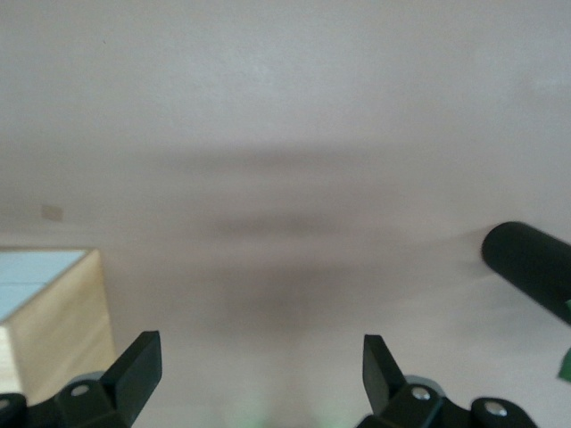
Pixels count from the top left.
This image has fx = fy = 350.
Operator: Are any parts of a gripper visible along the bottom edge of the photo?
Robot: Yes, two gripper fingers are visible along the bottom edge.
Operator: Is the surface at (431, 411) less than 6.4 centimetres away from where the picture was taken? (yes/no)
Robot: No.
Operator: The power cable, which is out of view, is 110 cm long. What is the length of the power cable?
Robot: It is 110 cm.
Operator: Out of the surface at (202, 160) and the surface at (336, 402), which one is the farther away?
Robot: The surface at (336, 402).
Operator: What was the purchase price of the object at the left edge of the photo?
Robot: The purchase price of that object cannot be determined from the photo.
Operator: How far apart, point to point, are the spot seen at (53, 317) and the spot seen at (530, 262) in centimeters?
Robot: About 63.7 centimetres.
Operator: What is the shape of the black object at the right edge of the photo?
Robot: The black object appears to be cylindrical with a rounded end.
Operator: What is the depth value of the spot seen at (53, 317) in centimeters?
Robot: About 43.5 centimetres.
